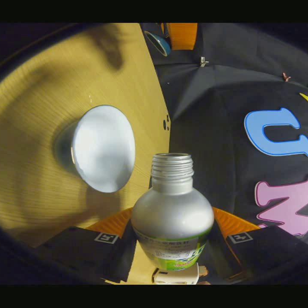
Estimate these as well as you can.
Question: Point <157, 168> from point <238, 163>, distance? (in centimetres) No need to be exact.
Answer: 44 centimetres

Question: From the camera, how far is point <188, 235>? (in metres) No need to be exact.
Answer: 0.07 metres

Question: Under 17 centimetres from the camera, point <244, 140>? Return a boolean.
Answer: False

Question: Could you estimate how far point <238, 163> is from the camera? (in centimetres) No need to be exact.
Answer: 42 centimetres

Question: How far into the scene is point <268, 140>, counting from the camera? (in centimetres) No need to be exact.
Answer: 36 centimetres

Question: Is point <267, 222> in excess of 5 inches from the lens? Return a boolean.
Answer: True

